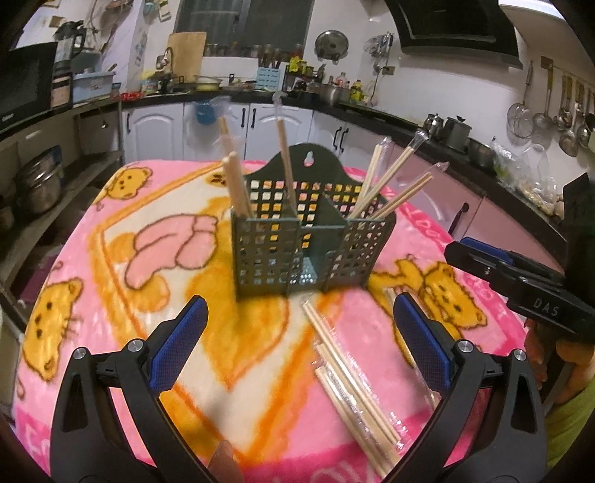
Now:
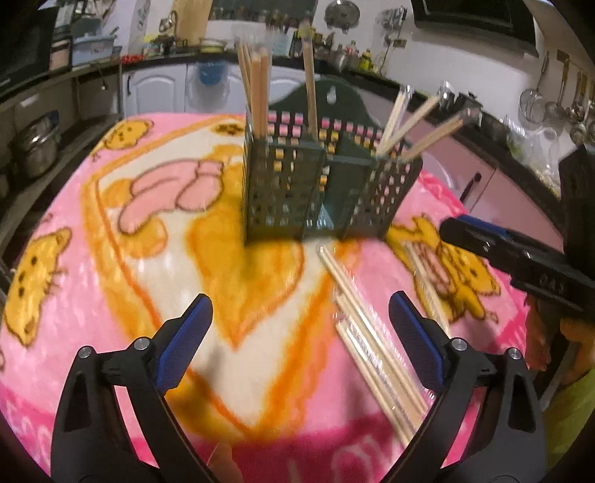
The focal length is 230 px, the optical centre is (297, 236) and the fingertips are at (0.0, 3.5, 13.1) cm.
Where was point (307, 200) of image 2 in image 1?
[288, 264]
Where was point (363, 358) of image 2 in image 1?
[338, 398]
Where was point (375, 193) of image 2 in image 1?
[352, 250]
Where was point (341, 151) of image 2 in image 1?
[320, 211]
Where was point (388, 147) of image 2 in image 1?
[365, 203]
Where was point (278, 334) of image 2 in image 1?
[265, 378]
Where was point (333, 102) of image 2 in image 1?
[311, 165]
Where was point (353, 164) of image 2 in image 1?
[328, 228]
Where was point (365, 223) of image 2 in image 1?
[346, 276]
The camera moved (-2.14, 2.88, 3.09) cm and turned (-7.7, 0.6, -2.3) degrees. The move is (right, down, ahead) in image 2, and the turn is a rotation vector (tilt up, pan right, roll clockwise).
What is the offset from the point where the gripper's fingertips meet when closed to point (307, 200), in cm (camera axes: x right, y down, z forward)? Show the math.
Same point in image 1: (288, 264)
Lens distortion: small
Corrected for the turn = (288, 264) rotated by (7.7, -0.6, 2.3) degrees = (285, 233)
Parallax in y = 233 − 200 = 33 px
Pixels from centre = 233 − 236 = -3 px
Depth = (focal length × move down − pixels from centre × move ahead) / parallax = (230 × 2.88 − (-3) × 3.09) / 33 = (662.4 − (-9.27)) / 33 = 671.67 / 33 = 20.4 cm
Right of the camera = (x − centre x) × depth / focal length = (307 − 297) × 20.4 / 230 = 0.9 cm
Down from the camera = (y − centre y) × depth / focal length = (200 − 236) × 20.4 / 230 = -3.2 cm
From the fingertips = (right, down, depth) − fingertips = (0.9, -3.2, 20.4) − (0.0, 3.5, 13.1) = (0.9, -6.7, 7.3) cm
Is that point where the fingertips would close? no
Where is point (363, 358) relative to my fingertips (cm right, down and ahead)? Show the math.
Same point in image 1: (338, 398)
Lens distortion: large, but it mostly cancels out here
Corrected for the turn = (338, 398) rotated by (7.7, -0.6, 2.3) degrees = (327, 357)
Parallax in x = 327 − 363 = -36 px
Pixels from centre = 327 − 297 = 30 px
Depth = (focal length × move right − pixels from centre × move ahead) / parallax = (230 × (-2.14) − 30 × 3.09) / (-36) = (-492.2 − 92.7) / (-36) = -584.9 / (-36) = 16.2 cm
Right of the camera ≈ 5.3 cm
Down from the camera ≈ 9.9 cm
From the fingertips = (right, down, depth) − fingertips = (5.3, 9.9, 16.2) − (0.0, 3.5, 13.1) = (5.3, 6.4, 3.1) cm
Is that point where the fingertips would close? no
